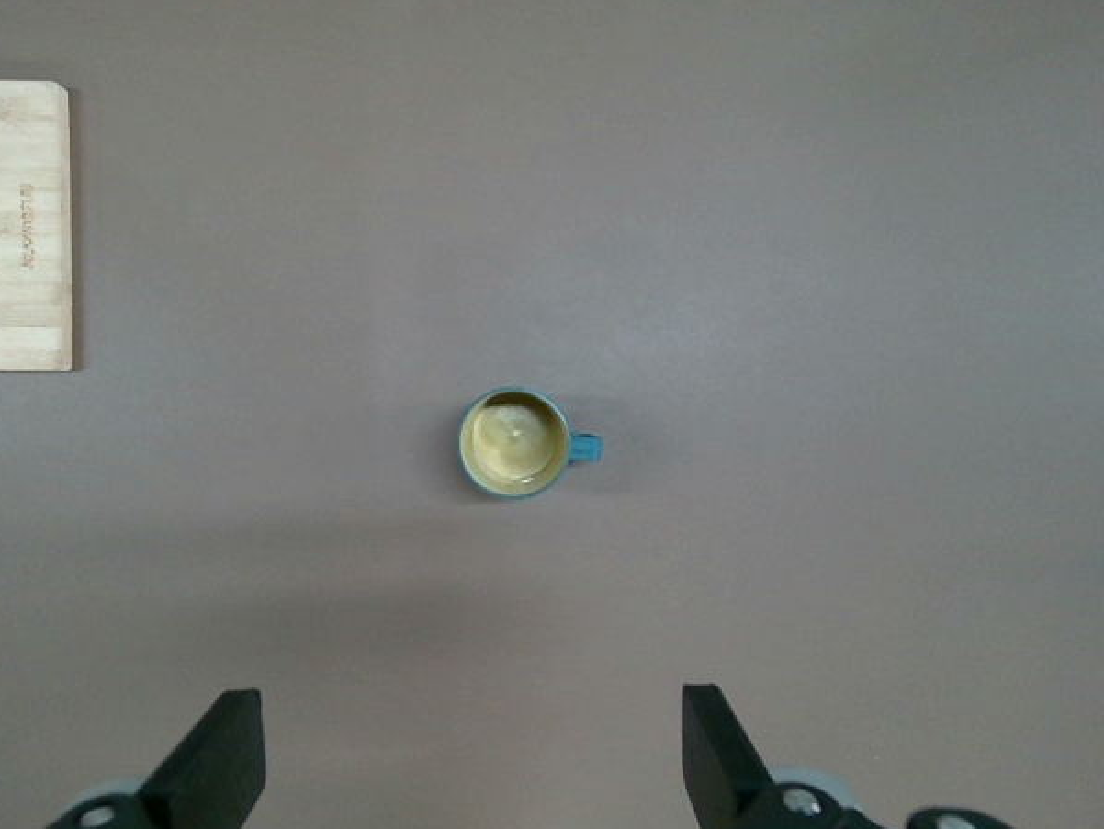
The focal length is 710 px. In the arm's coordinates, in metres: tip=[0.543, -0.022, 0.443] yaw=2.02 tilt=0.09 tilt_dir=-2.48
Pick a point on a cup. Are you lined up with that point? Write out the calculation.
Cup: at (518, 445)
Spot straight below the gripper: (513, 498)
Error right in the picture: about 0.006 m
Error up in the picture: about 0.042 m
Picture right, in the arm's axes = (cos(yaw), sin(yaw)) = (cos(2.02), sin(2.02)) = (-0.434, 0.901)
Picture up, in the arm's axes = (-sin(yaw), cos(yaw)) = (-0.901, -0.434)
Move = error right * picture right + error up * picture up = 0.006 * (-0.434, 0.901) + 0.042 * (-0.901, -0.434) = (-0.040, -0.013) m
Goal = tip + move = (0.543, -0.022) + (-0.040, -0.013) = (0.503, -0.035) m
Distance to move = sqrt((-0.040)^2 + (-0.013)^2) = 0.042 m
Lined up (within 0.02 m)? 0.042 >= 0.02, so no
